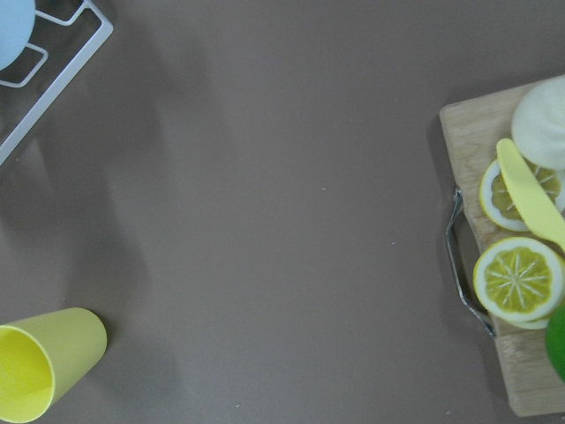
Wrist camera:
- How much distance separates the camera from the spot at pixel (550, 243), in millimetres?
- about 286 millimeters
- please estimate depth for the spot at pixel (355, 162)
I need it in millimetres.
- about 327 millimeters
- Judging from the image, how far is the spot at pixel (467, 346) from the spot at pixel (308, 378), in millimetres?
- about 130 millimeters
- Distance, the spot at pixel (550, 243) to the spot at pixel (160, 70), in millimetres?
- about 332 millimeters
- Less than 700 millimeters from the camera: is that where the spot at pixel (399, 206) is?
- yep
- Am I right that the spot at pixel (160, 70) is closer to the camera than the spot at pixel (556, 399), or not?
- nope
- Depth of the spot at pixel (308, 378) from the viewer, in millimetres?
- about 346 millimeters
